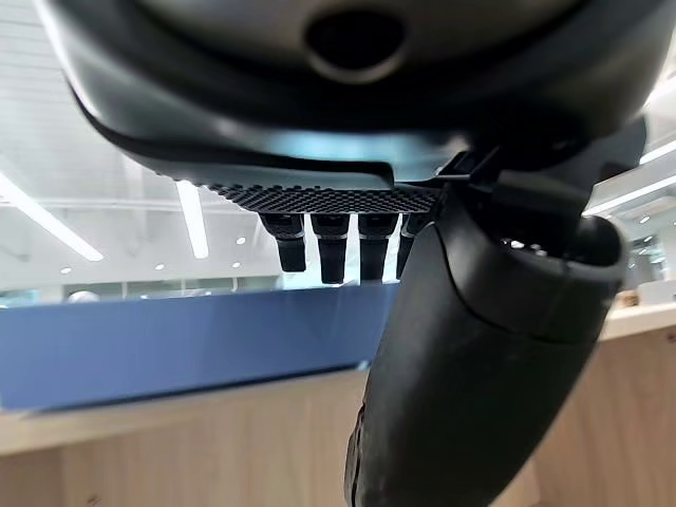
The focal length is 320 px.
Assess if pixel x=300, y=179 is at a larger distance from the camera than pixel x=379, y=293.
no

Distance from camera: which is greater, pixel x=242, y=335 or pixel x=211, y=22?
pixel x=242, y=335

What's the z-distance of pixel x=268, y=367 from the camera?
It's about 11.9 cm away.

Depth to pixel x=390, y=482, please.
It's about 8.0 cm away.

